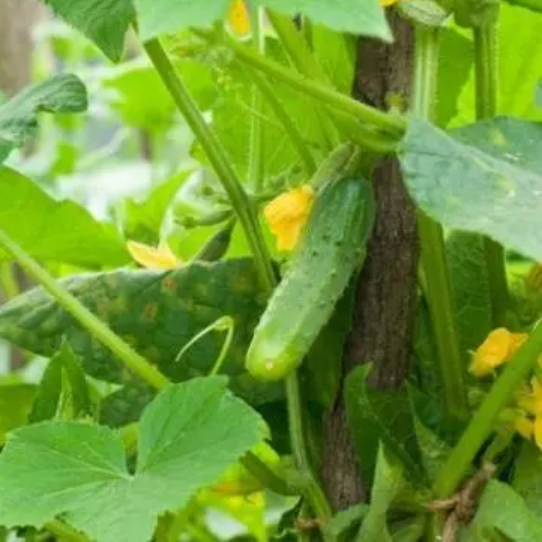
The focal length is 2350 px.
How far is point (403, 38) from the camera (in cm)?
115.8
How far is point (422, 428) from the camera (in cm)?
114.6
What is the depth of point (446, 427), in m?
1.17
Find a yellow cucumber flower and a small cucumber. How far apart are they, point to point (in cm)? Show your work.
Yellow cucumber flower: pixel (290, 215), depth ~ 115.6 cm
Small cucumber: pixel (314, 278), depth ~ 111.9 cm
Offset across the image ~ 3.2 cm
Depth offset = 115.6 - 111.9 = 3.7 cm
Distance = sqrt(offset across the image**2 + depth offset**2) = sqrt(3.2**2 + 3.7**2) = 4.9 cm
